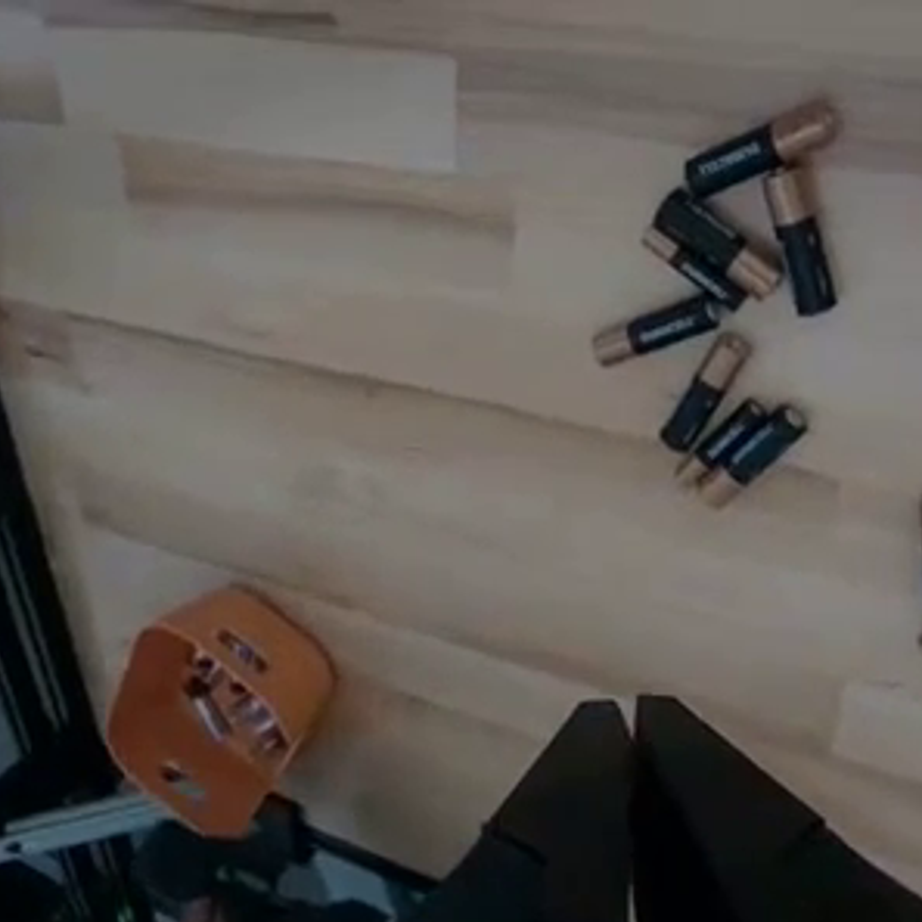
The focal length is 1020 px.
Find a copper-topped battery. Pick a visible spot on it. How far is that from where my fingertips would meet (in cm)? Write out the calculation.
Where the fingertips would meet: pixel (609, 737), depth ~ 10.9 cm
Copper-topped battery: pixel (783, 141), depth ~ 32.0 cm
Forward = object depth - fingertip depth = 32.0 - 10.9 = 21.1 cm
Right of the fingertips ~ 7.6 cm
Down from the fingertips ~ -15.3 cm
Total distance = sqrt(forward**2 + right**2 + down**2) = sqrt(21.1**2 + 7.6**2 + (-15.3)**2) = 27.1 cm
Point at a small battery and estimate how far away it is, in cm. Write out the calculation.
Position in the image: (727, 355)
Edge pixels: (670, 448), (738, 337)
Span in the image = sqrt((738 - 670)**2 + (448 - 337)**2) = 130 px
Actual span ~ 5.0 cm
Distance from the camera = focal length * actual span / span in the image = 1020 * 5.0 / 130 = 39.2 cm
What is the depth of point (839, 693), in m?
0.428
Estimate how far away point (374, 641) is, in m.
0.548
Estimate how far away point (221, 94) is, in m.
0.419
